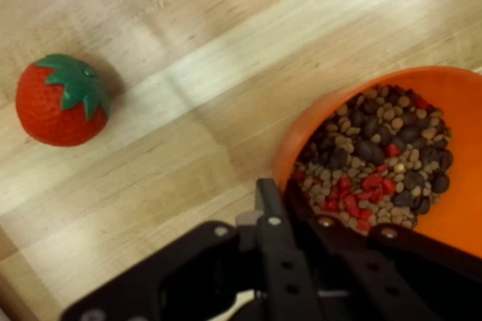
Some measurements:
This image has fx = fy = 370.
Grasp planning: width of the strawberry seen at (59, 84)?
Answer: ~4.3 cm
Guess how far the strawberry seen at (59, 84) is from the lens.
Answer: ~16.9 cm
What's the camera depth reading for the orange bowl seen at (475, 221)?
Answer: ~18.2 cm
